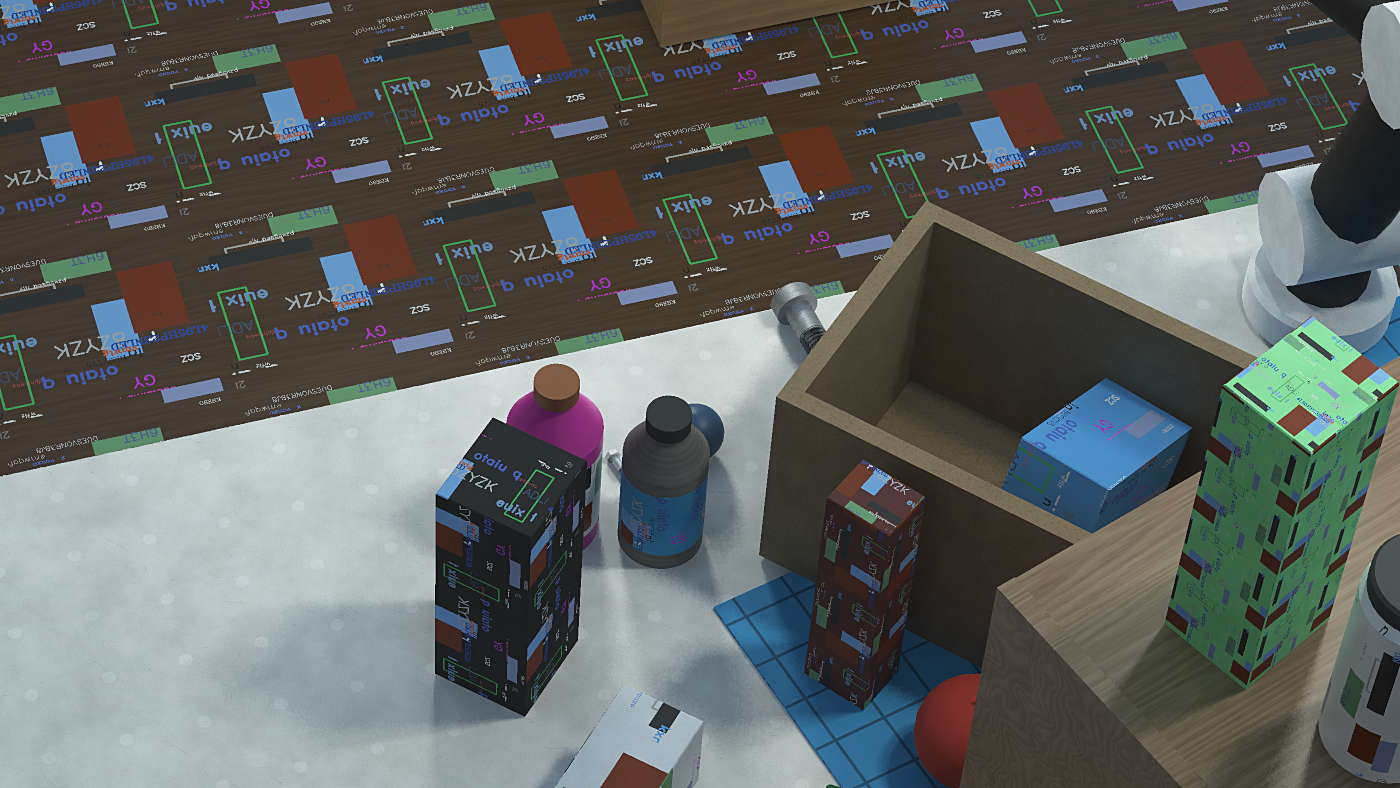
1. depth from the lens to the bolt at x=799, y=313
2.83 metres
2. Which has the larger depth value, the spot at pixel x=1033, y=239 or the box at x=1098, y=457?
the spot at pixel x=1033, y=239
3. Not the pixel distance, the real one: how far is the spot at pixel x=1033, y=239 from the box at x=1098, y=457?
1.15 metres
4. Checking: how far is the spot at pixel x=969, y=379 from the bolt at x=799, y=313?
0.13 metres
